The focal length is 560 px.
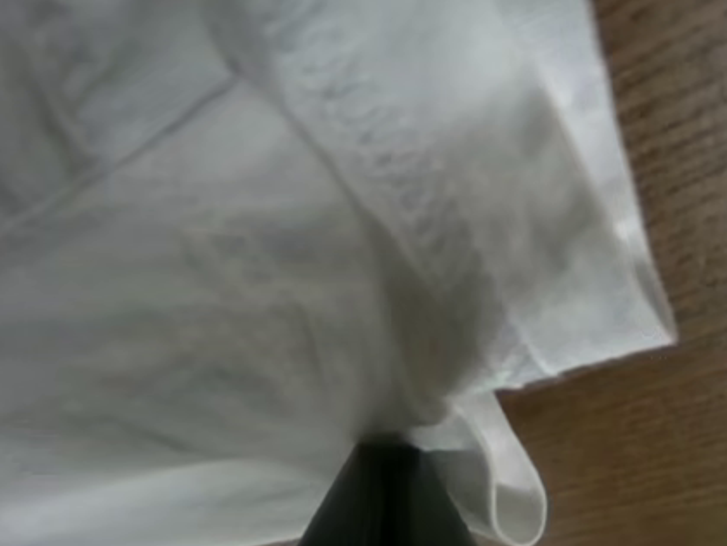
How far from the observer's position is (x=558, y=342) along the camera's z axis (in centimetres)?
7.5

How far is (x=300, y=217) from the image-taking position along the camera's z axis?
0.072 m

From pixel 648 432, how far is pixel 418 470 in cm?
3.6

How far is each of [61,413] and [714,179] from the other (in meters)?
0.109

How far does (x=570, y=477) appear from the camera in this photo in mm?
93

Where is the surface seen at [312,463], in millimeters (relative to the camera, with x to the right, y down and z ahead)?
(-9, 33, 99)

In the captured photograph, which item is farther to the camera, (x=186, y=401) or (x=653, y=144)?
(x=186, y=401)

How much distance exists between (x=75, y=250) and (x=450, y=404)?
0.059 meters

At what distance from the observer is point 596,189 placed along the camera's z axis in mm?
63

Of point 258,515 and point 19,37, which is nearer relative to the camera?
point 19,37

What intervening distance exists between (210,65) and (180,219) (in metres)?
0.022

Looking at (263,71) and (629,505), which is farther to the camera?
(629,505)

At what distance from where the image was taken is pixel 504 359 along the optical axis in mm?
77

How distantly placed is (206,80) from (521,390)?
0.060 meters

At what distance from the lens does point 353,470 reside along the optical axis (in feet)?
0.261

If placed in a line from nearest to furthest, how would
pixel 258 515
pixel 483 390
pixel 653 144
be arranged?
pixel 653 144
pixel 483 390
pixel 258 515

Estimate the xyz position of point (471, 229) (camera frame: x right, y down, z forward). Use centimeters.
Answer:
(1.3, -0.5, 6.8)

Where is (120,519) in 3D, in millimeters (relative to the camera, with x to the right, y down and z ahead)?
(-51, 52, 121)

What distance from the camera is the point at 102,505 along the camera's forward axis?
0.119 m

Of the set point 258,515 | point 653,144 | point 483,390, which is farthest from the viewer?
point 258,515

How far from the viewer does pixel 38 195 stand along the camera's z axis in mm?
75

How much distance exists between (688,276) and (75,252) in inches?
3.23

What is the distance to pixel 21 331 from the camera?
93 mm
